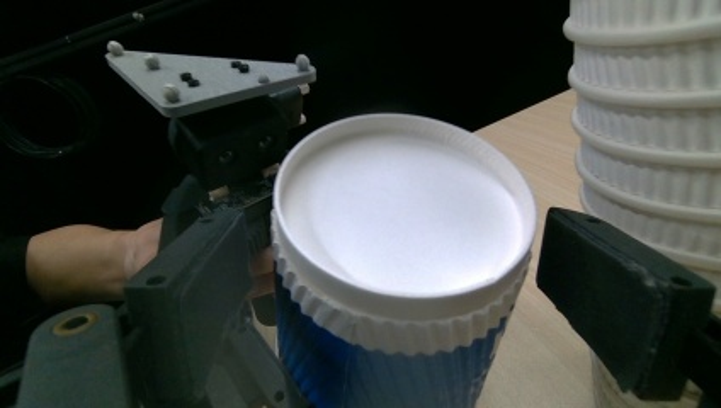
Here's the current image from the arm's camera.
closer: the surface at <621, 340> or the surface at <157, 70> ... surface at <621, 340>
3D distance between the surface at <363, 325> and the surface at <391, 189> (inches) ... 1.3
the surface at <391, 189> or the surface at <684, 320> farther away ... surface at <391, 189>
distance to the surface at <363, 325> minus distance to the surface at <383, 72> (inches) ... -45.1
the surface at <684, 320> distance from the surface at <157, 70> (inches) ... 7.4
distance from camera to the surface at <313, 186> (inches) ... 3.4
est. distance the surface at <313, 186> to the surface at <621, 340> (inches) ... 2.8
